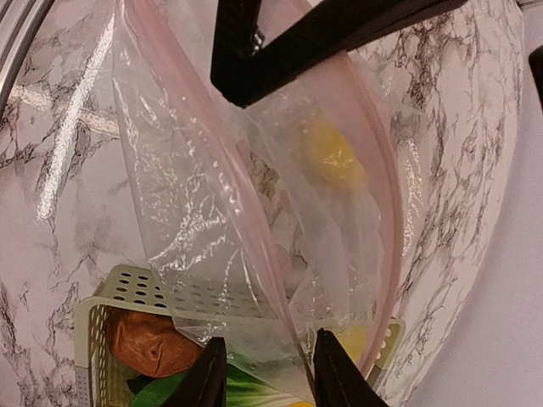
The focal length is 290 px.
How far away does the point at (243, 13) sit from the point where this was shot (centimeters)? 6.9cm or so.
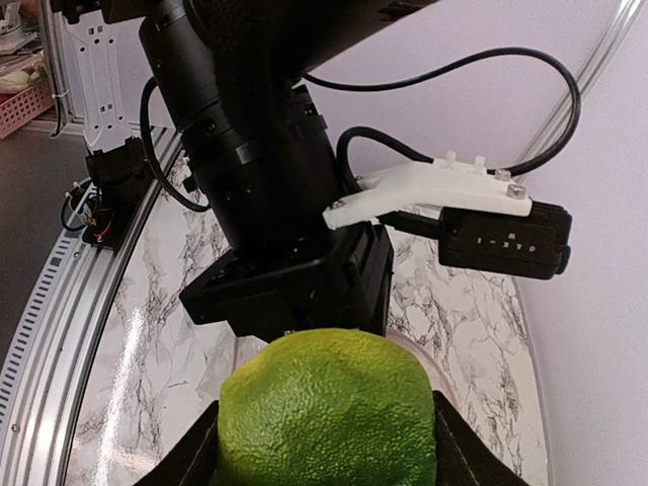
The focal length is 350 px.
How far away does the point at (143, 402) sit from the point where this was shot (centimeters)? 36.4cm or so.
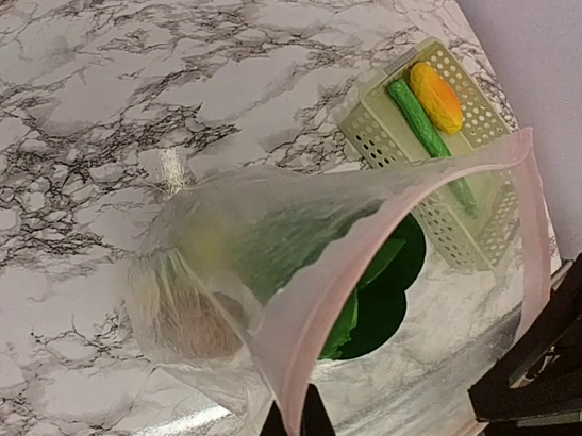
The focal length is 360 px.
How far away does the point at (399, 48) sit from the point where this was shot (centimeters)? 53.6cm or so.
